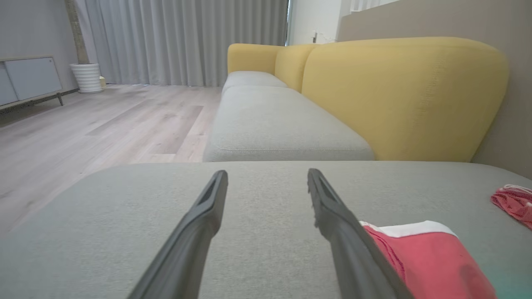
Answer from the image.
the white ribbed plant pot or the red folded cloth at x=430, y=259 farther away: The white ribbed plant pot.
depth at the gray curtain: 319.6 cm.
